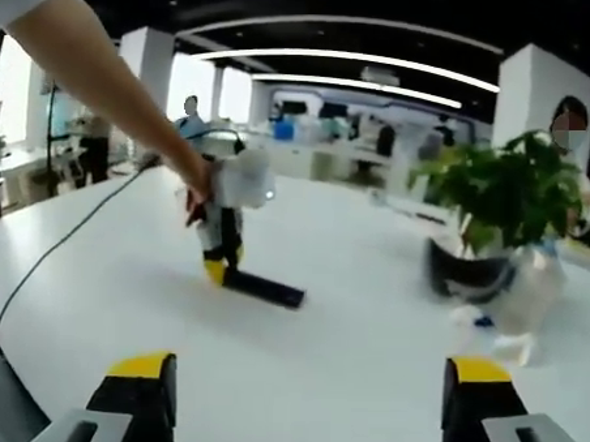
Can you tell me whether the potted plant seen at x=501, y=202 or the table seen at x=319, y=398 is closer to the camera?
the table
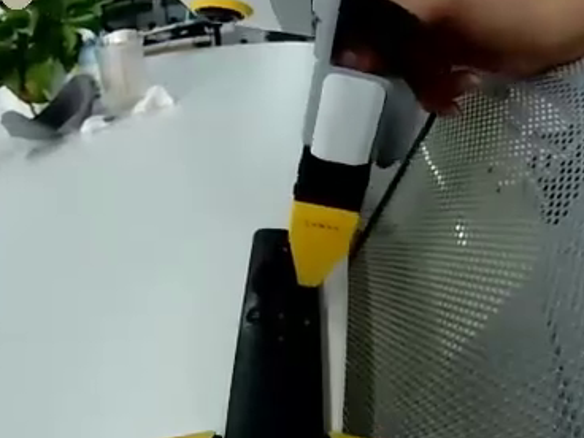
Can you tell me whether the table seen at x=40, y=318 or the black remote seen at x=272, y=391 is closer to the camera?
the black remote
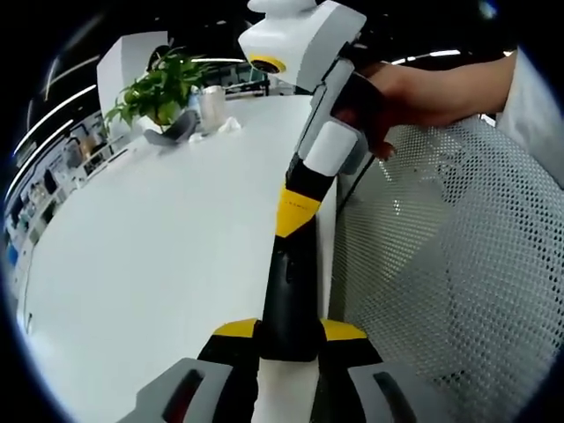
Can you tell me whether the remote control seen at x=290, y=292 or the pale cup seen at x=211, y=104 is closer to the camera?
the remote control
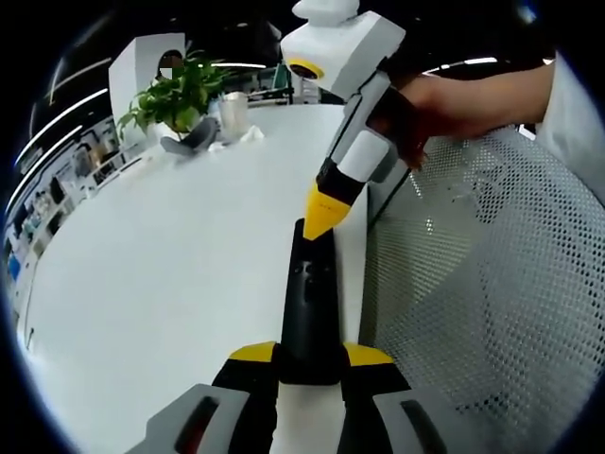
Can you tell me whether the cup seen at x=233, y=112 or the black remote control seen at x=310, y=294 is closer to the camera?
the black remote control
